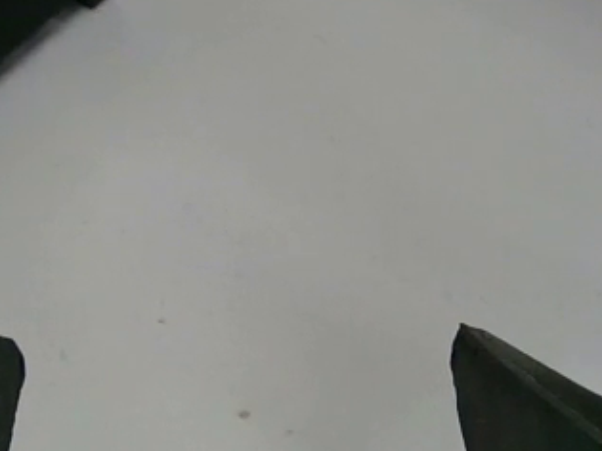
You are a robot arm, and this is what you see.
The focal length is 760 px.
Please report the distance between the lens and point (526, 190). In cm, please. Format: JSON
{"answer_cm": 41.8}
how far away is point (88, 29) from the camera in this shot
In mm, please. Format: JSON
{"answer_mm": 531}
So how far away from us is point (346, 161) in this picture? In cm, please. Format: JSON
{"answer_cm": 44.3}
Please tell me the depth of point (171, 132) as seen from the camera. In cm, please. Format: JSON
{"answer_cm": 47.1}
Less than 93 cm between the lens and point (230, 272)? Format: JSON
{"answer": true}
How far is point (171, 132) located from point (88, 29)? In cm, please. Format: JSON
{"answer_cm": 12.2}
